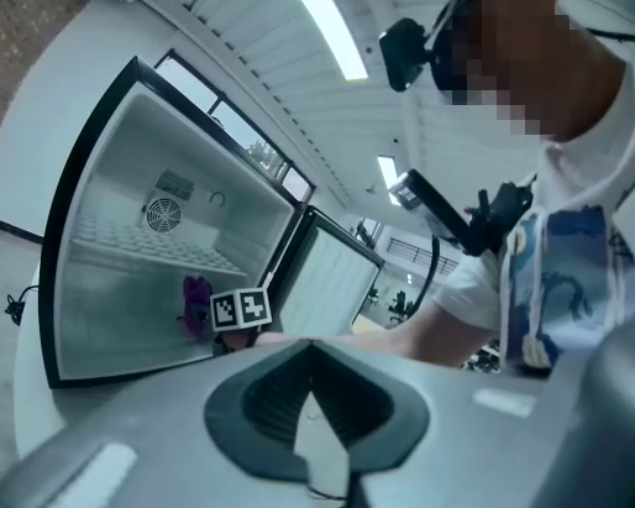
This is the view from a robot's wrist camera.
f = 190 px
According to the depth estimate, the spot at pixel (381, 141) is 2125mm from the camera.
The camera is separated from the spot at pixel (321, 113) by 2063mm.
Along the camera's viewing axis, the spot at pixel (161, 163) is 294mm out.
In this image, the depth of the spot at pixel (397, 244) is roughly 4230mm.
